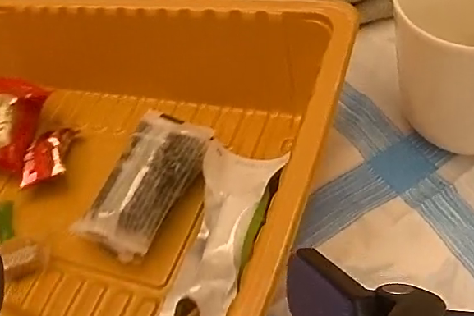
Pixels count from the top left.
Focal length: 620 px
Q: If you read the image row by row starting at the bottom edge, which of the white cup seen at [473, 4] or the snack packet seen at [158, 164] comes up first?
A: The snack packet
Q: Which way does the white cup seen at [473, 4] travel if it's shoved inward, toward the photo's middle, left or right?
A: Left
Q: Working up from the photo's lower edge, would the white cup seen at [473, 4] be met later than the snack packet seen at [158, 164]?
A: Yes
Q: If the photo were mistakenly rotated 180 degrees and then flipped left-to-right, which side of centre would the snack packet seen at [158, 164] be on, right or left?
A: Left
